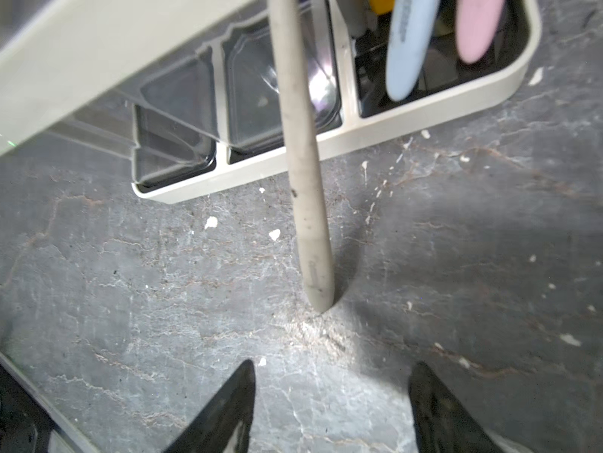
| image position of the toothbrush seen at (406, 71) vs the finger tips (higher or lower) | higher |
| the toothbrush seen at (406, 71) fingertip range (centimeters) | 10.6 |
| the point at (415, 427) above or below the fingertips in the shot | below |
